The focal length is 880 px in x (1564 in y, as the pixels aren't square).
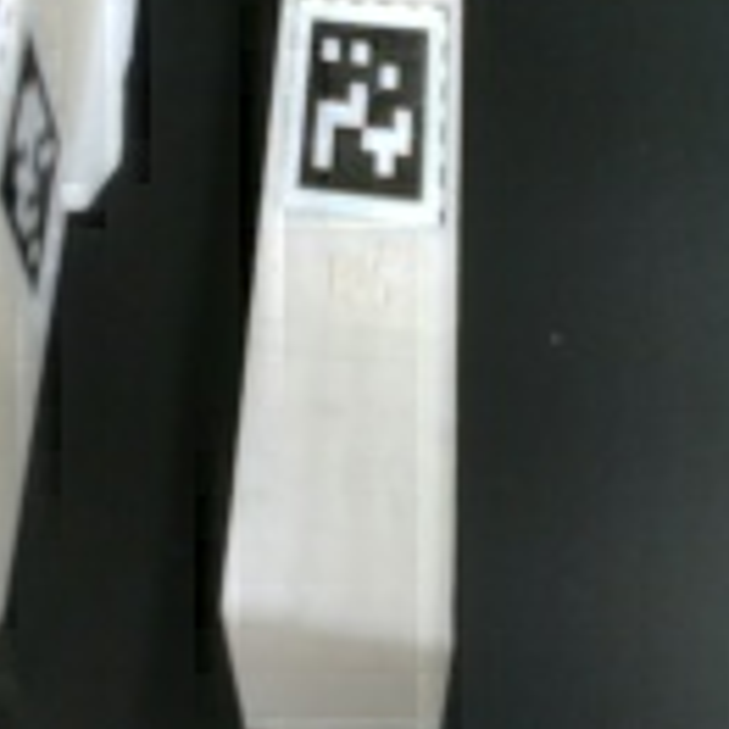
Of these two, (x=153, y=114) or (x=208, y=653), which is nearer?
(x=208, y=653)

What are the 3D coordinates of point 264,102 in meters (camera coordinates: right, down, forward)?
(-0.021, -0.030, 0.179)

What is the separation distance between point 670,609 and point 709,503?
0.014 m

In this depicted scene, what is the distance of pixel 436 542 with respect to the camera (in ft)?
0.390

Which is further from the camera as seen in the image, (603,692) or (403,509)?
(603,692)

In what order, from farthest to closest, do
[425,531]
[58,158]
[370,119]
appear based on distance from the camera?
1. [58,158]
2. [370,119]
3. [425,531]

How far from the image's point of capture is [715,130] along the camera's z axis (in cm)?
17.7

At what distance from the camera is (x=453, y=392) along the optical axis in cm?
12.7

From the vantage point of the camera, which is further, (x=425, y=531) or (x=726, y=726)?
(x=726, y=726)

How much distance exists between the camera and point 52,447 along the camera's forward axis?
0.157 metres

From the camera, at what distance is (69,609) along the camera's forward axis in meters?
0.148

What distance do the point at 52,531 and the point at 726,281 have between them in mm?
125

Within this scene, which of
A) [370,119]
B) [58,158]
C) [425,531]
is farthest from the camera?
[58,158]

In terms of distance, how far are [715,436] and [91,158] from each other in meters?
0.122

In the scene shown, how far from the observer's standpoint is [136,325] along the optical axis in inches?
6.47

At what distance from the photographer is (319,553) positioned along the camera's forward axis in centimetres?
11.9

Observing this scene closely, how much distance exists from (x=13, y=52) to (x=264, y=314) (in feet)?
0.178

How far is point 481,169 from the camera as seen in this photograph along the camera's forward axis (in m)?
0.175

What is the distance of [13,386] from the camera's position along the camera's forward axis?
5.89 inches

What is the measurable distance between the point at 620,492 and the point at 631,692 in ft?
0.065

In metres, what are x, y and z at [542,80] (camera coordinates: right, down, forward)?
(0.037, -0.033, 0.181)

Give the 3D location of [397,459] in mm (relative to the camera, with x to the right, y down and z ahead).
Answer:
(5, 7, 122)

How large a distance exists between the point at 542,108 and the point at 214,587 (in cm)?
8.5
